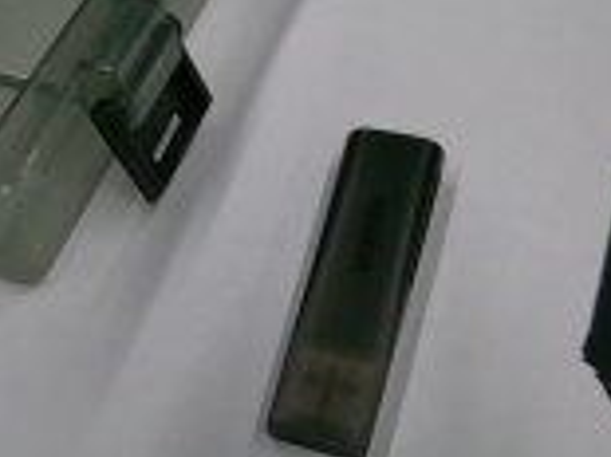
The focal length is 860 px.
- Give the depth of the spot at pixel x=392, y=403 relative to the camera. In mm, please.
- I'd say 146 mm.
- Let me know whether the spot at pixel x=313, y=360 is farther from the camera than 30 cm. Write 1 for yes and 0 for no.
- 0
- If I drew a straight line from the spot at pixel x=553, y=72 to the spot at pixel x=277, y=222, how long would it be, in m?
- Approximately 0.070 m.
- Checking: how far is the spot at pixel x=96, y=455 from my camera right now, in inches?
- Its depth is about 5.5 in.
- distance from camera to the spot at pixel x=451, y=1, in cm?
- Estimated at 20.3 cm.
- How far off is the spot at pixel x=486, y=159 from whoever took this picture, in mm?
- Maybe 176 mm.
